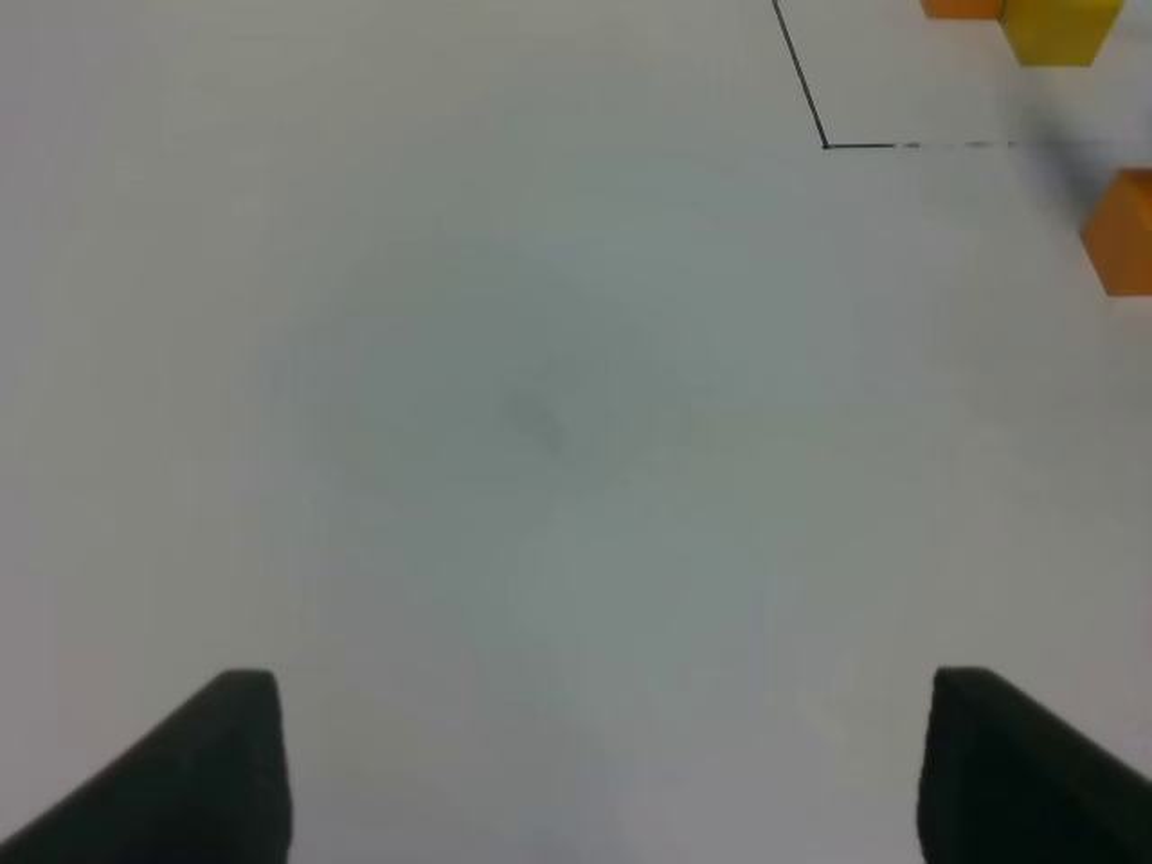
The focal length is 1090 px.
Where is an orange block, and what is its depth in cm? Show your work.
Pixel: (1120, 227)
Endpoints: (1116, 171), (1116, 296)
Size in the image = 296 - 171 = 125 px
True size ≈ 5.2 cm
Depth = focal length × true size / size in the image = 1090 × 5.2 / 125 = 45.3 cm
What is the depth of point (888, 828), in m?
0.096
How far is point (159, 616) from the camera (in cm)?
35.3
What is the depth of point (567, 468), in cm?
39.9
